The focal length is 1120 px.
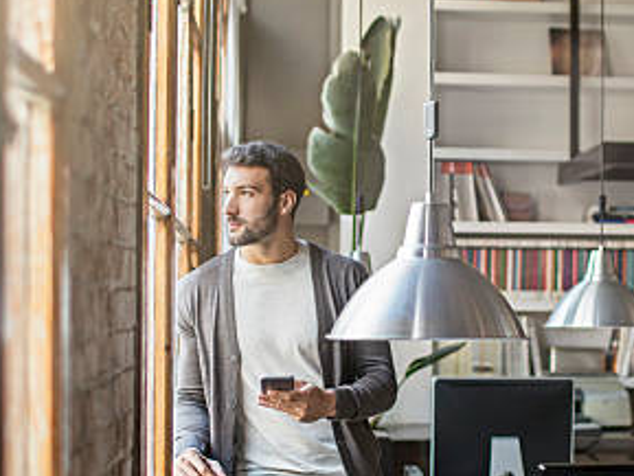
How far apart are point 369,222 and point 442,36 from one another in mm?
1102

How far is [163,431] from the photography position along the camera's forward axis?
2.54 meters

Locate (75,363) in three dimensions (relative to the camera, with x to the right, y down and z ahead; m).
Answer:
(-0.29, 0.15, 1.36)

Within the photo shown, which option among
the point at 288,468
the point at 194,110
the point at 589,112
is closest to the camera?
the point at 288,468

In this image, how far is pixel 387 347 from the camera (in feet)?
9.74

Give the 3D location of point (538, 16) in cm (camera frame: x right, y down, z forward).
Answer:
(116, -116, 585)

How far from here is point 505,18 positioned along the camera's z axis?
19.5 feet

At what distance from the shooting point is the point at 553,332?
5.81 m

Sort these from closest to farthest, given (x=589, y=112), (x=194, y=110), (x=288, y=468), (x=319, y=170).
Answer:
(x=288, y=468)
(x=194, y=110)
(x=319, y=170)
(x=589, y=112)

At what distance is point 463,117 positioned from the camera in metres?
5.96

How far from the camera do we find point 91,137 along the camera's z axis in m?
1.48

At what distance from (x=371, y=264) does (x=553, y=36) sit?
1583 millimetres

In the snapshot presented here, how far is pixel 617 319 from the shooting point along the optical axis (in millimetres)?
3767

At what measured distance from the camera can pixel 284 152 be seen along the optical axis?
3100 mm

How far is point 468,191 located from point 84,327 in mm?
4426

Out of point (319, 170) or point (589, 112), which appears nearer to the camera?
point (319, 170)

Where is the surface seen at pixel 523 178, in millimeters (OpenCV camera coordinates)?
(1102, -317, 5921)

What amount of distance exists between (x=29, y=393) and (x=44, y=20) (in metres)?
0.41

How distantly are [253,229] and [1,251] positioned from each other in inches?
78.5

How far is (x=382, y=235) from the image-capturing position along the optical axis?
5671 mm

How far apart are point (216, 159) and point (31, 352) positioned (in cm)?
298

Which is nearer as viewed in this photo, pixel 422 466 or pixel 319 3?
pixel 422 466

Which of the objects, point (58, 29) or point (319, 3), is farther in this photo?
point (319, 3)
